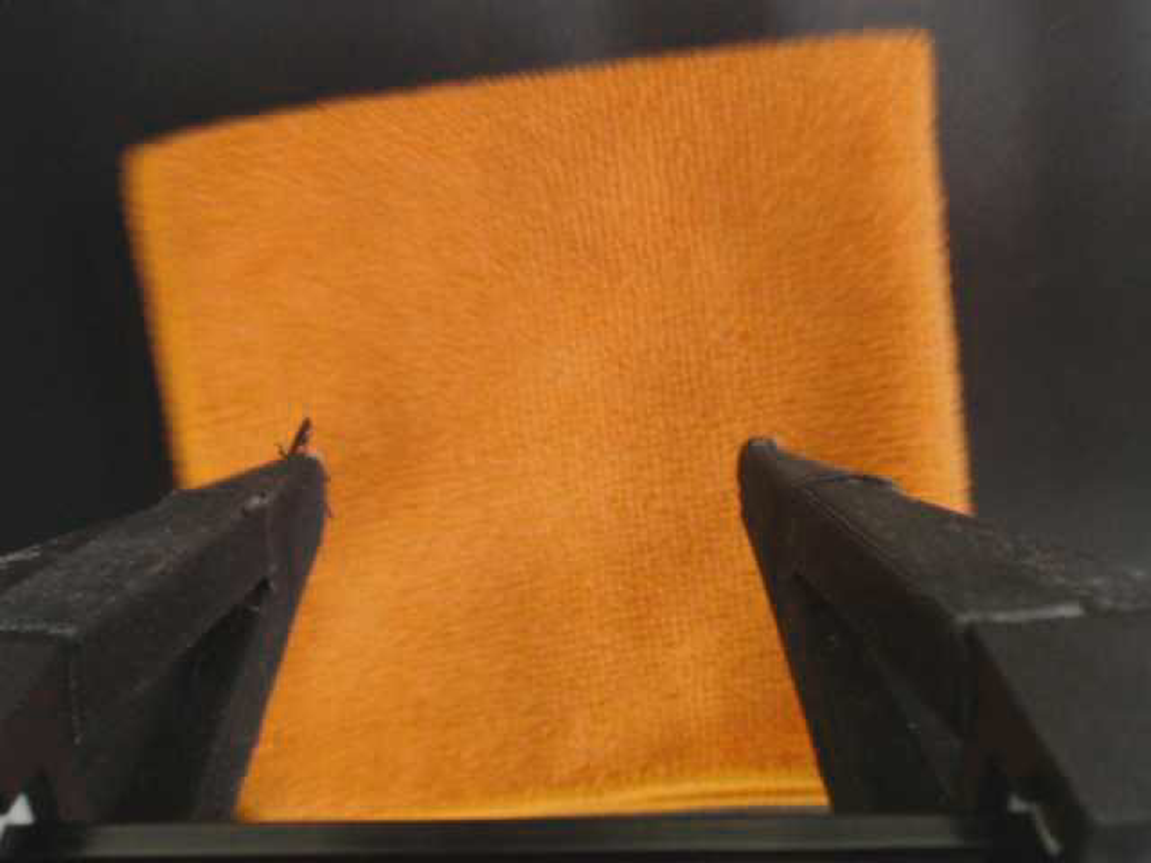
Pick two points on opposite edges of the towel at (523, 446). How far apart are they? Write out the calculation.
Physical size ≈ 15.0 cm
Edges: (178, 477), (959, 409)
Size in pixels = √((959 - 178)² + (477 - 409)²) = 784 px
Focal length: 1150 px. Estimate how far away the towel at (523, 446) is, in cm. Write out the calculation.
Depth = focal length × physical size / size in pixels = 1150 × 15.0 / 784 = 22.0 cm
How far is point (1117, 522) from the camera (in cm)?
22.6
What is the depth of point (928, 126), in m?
0.204
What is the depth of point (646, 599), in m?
0.215
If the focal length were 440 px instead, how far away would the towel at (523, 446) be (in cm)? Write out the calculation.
Depth = focal length × physical size / size in pixels = 440 × 15.0 / 784 = 8.4 cm
